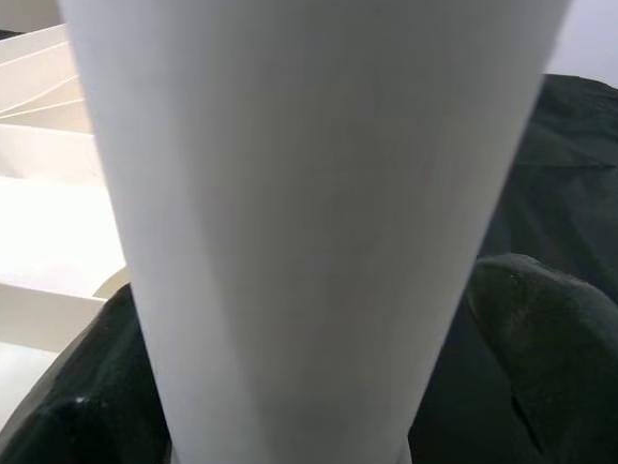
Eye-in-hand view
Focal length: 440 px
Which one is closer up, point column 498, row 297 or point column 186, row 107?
Point column 186, row 107 sits closer.
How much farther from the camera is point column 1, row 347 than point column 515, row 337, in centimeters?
Point column 1, row 347 sits 10.0 cm further back.
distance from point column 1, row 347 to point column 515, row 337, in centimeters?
approx 19.9 cm
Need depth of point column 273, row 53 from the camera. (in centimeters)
About 3.9 cm.
